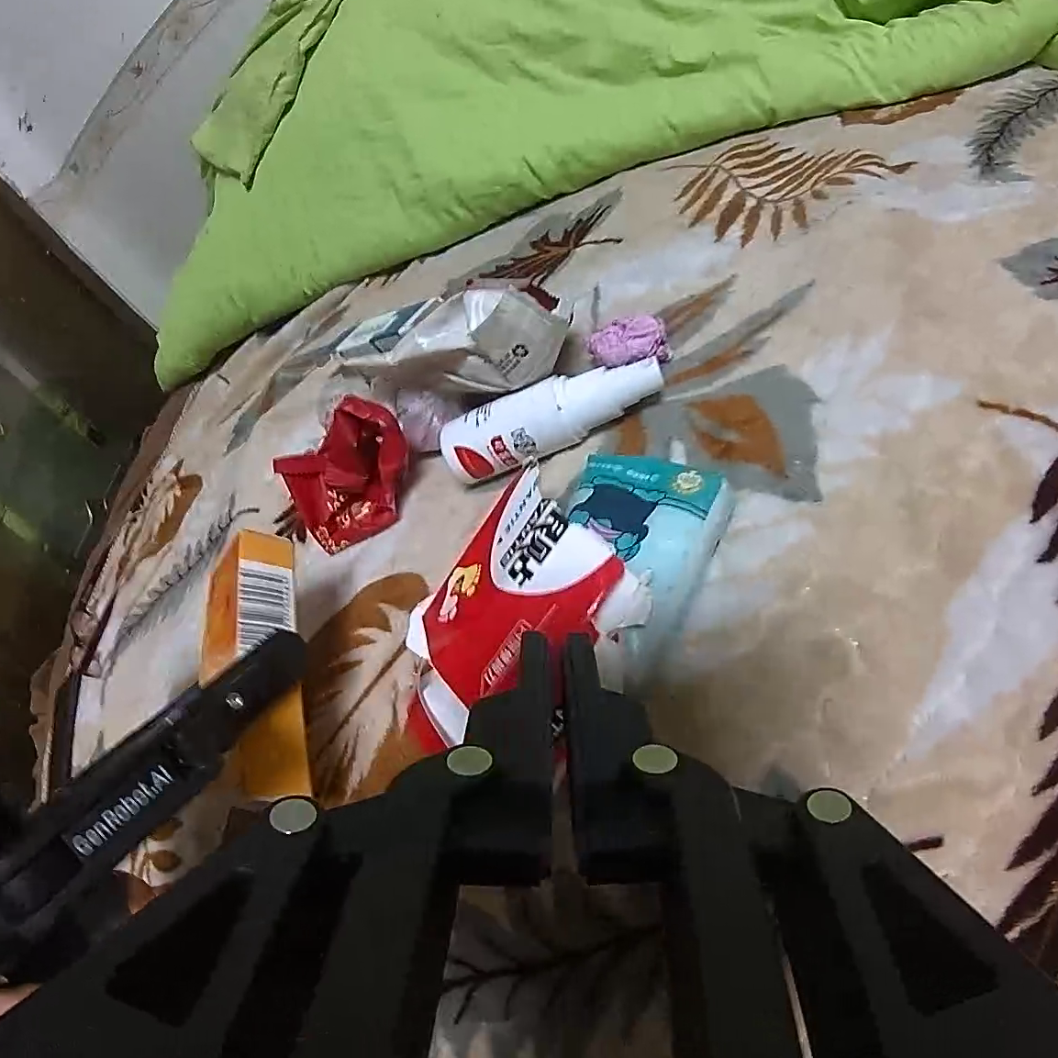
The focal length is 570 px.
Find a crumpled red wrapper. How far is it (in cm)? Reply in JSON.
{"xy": [347, 476], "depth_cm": 26.7}
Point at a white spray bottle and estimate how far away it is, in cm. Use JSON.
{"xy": [543, 422], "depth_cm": 22.6}
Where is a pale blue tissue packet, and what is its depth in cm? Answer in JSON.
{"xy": [667, 531], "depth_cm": 16.4}
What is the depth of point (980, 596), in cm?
11.7
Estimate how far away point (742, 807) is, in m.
0.069
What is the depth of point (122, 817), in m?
0.089
